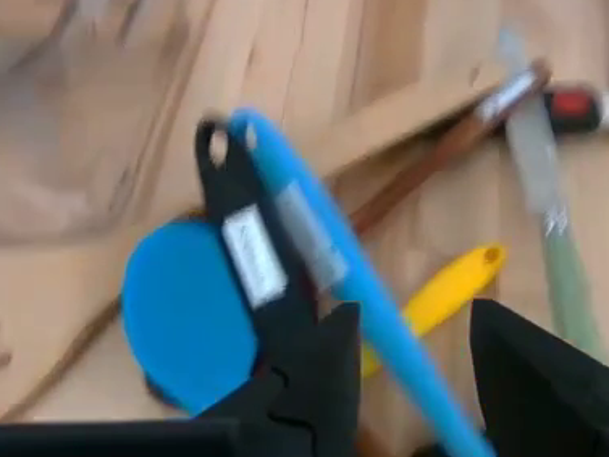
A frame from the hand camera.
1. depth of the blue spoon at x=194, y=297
7.3 in or so.
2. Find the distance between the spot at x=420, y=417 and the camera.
8.0 in or so.
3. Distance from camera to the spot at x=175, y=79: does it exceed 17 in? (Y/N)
N
